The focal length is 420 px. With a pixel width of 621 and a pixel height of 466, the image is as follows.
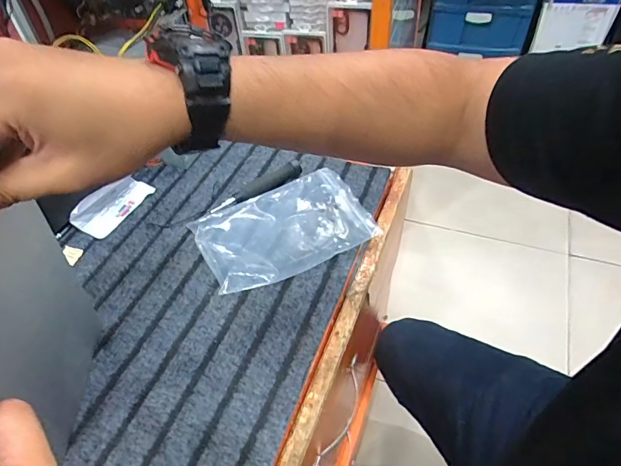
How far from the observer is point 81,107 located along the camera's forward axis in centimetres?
19.2

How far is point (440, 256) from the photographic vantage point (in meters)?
1.468

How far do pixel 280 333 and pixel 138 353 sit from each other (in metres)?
0.138

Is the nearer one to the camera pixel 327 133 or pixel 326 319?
pixel 327 133

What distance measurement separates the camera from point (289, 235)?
1.591ft

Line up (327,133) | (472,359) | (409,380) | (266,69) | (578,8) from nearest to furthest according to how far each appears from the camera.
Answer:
(266,69) → (327,133) → (472,359) → (409,380) → (578,8)

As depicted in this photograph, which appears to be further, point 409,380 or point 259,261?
point 409,380

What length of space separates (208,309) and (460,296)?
3.776ft

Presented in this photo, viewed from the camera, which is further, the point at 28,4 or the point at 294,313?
the point at 28,4

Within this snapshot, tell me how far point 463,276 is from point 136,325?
1217 mm

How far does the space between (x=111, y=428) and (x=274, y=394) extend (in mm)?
143

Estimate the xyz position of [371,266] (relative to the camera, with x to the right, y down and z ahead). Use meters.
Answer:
(0.065, 0.036, 0.461)

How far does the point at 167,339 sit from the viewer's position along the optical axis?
0.408 meters

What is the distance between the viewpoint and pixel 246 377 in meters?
0.378

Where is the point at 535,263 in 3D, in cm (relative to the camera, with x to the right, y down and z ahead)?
(71.2, 9.7, 140.5)

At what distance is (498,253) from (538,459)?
1.184 meters

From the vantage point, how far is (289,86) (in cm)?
26.2

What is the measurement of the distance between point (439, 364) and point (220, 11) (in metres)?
0.910

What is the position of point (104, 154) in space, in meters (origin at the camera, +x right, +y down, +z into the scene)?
(-0.104, -0.040, 0.207)

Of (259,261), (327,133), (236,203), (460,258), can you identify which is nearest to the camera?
(327,133)

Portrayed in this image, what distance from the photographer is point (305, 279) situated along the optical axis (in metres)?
0.449

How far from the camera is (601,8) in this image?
68.06 inches

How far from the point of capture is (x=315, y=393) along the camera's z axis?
37.0cm
